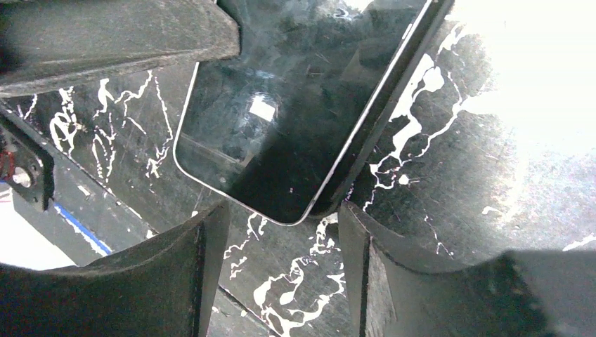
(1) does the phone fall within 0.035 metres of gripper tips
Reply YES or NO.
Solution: NO
